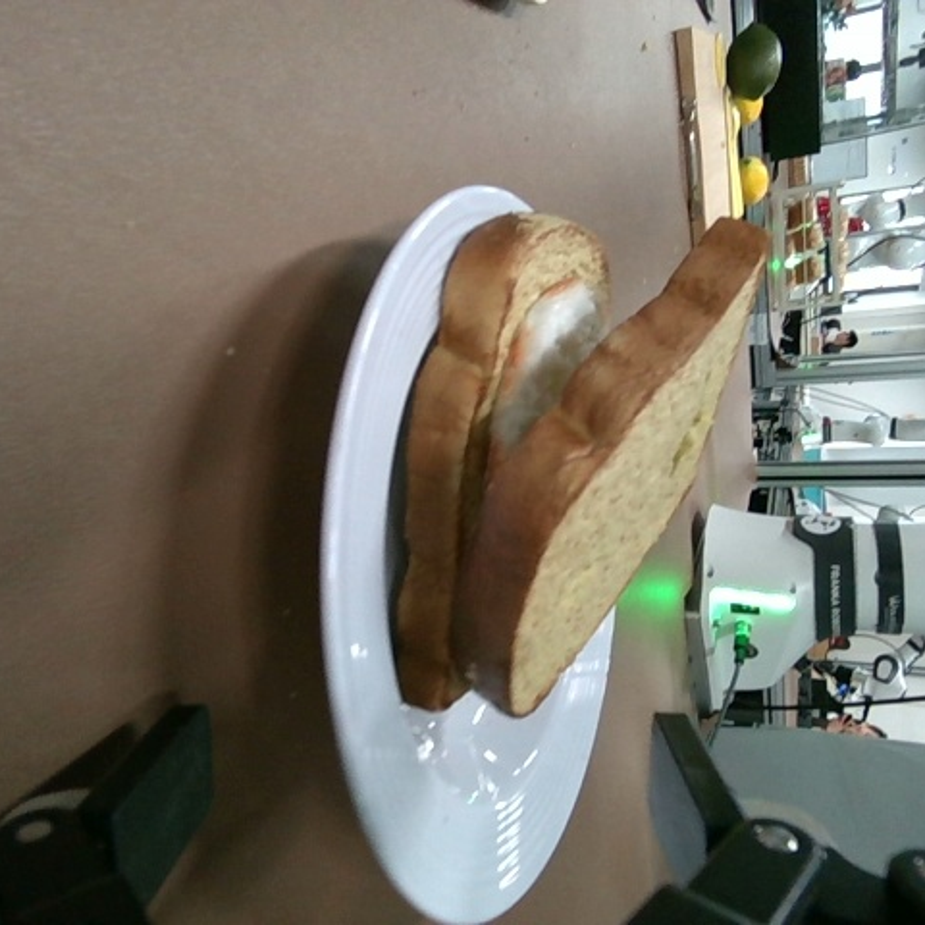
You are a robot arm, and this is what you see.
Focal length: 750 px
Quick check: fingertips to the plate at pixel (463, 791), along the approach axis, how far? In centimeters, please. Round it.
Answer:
I'd say 5 centimeters.
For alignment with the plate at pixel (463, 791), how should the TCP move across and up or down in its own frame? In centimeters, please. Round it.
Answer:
It's 1 centimeter to the right and 4 centimeters down in the gripper's frame.
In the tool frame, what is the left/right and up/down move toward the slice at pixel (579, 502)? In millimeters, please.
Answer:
The alignment correction needed for the slice at pixel (579, 502) in the end effector's frame is 33 millimeters to the right and 54 millimeters up.
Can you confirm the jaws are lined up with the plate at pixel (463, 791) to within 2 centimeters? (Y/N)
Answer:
N
